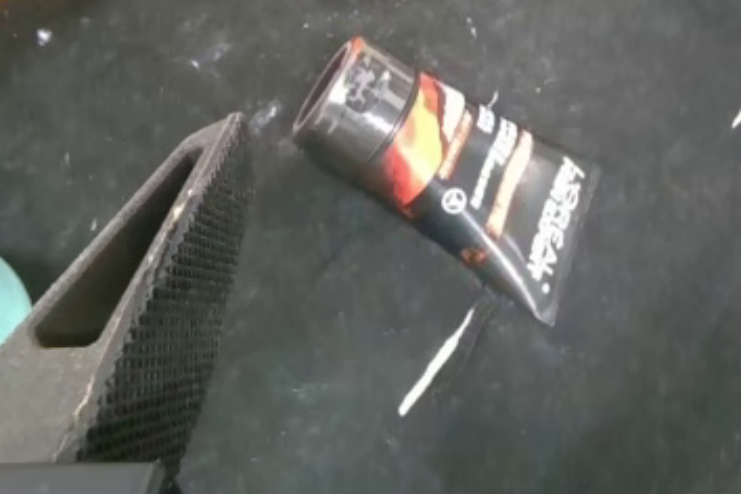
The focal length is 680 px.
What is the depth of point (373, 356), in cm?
25.3
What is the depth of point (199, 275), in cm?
9.4
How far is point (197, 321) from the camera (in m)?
0.093
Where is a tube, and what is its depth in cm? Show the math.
Location: (490, 187)
Edge pixels: (418, 226), (494, 113)
Apparent size = sqrt((494 - 418)^2 + (226 - 113)^2) = 136 px
Real size ≈ 5.4 cm
Depth = focal length * real size / apparent size = 680 * 5.4 / 136 = 27.0 cm
